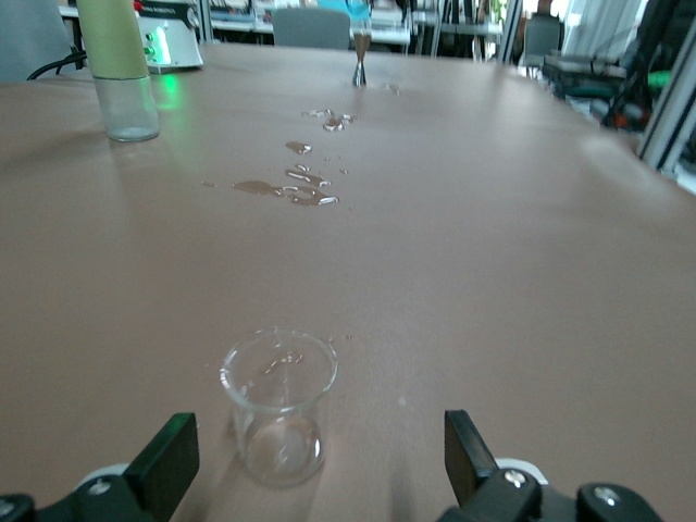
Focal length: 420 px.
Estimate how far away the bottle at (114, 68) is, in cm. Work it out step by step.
Real size: about 6.7 cm
Edge pixels: (92, 74), (144, 62)
Apparent size = sqrt((144 - 92)^2 + (74 - 62)^2) = 53 px
Depth = focal length * real size / apparent size = 420 * 6.7 / 53 = 53.1 cm
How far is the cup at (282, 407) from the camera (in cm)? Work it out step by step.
Real size: about 5.2 cm
Edge pixels: (233, 407), (325, 407)
Apparent size = 325 - 233 = 92 px
Depth = focal length * real size / apparent size = 420 * 5.2 / 92 = 23.7 cm
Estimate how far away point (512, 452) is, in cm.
22.2
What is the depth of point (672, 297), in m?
0.35
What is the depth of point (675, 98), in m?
0.56
